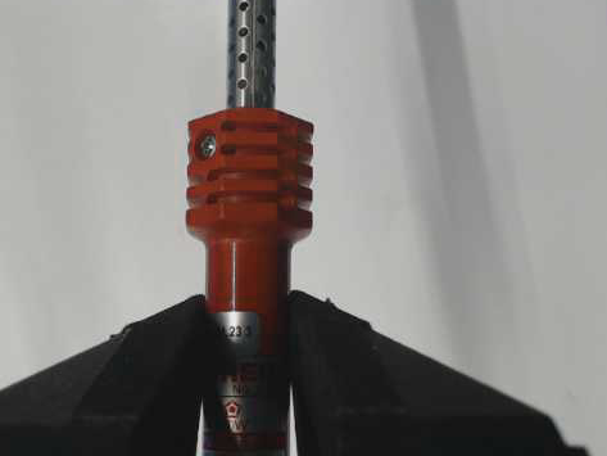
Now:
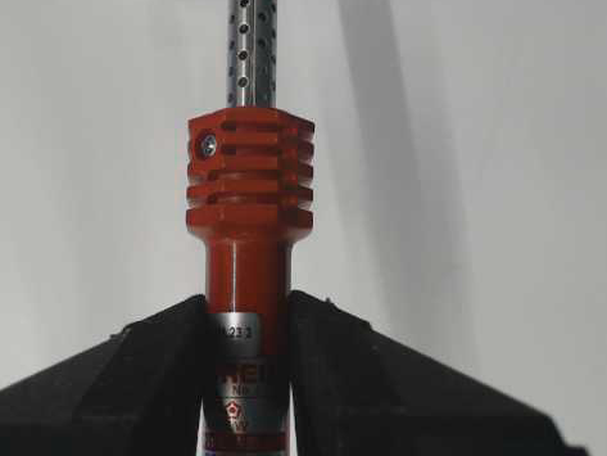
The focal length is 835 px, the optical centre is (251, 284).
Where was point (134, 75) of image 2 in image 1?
[118, 40]
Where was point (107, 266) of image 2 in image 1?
[97, 208]
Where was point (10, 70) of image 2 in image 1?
[12, 38]
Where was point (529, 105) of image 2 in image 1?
[460, 59]
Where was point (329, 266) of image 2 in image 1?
hidden
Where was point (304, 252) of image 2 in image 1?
hidden
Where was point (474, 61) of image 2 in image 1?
[410, 22]
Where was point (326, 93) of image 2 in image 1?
[284, 52]
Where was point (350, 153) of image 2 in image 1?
[307, 104]
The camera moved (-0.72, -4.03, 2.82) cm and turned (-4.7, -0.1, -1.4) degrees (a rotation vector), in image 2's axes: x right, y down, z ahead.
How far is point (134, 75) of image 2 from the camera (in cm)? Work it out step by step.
Match in image 1: (118, 40)
Lens distortion: small
With the camera's turn undone = (118, 40) rotated by (4.7, 0.1, 1.4) degrees = (123, -40)
Disparity in y = -40 - 75 = -115 px
Pixels from centre = -40 - 284 = -324 px
Depth = (focal length * move down - pixels from centre * move ahead) / disparity = (835 * (-4.03) - (-324) * 2.82) / (-115) = (-3365.05 - (-913.68)) / (-115) = -2451.37 / (-115) = 21.3 cm
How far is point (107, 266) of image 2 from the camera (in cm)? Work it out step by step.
Match in image 1: (97, 208)
Lens distortion: small
With the camera's turn undone = (97, 208) rotated by (4.7, 0.1, 1.4) degrees = (100, 135)
Disparity in y = 135 - 266 = -131 px
Pixels from centre = 135 - 284 = -149 px
Depth = (focal length * move down - pixels from centre * move ahead) / disparity = (835 * (-4.03) - (-149) * 2.82) / (-131) = (-3365.05 - (-420.18)) / (-131) = -2944.87 / (-131) = 22.5 cm
